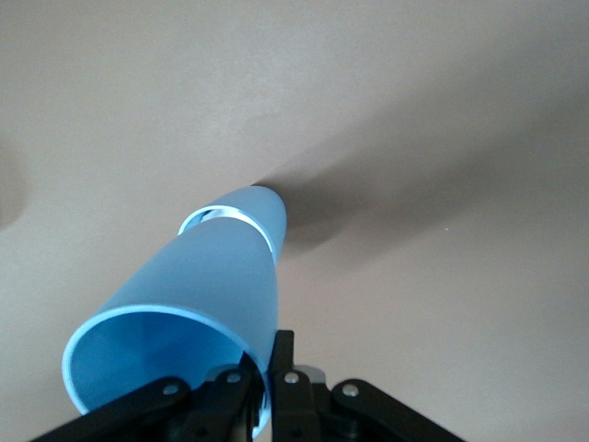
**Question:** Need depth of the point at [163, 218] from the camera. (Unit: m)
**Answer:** Roughly 0.388 m.

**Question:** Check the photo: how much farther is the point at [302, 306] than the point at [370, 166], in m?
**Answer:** Around 0.065 m deeper.

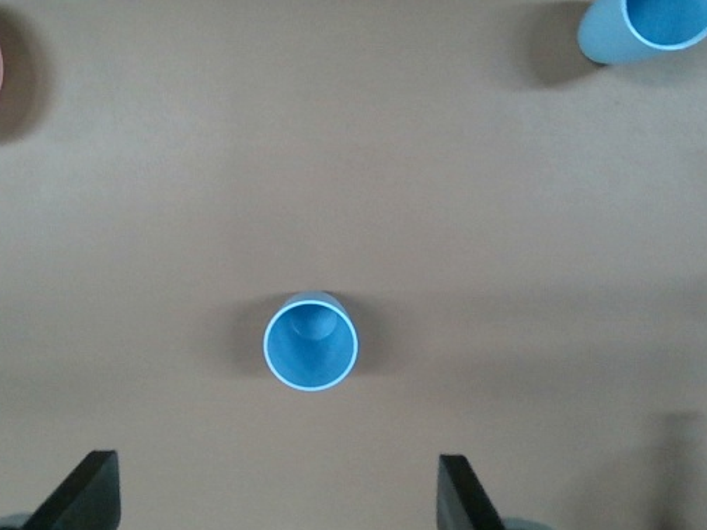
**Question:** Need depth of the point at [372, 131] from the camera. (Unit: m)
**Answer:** Roughly 0.529 m.

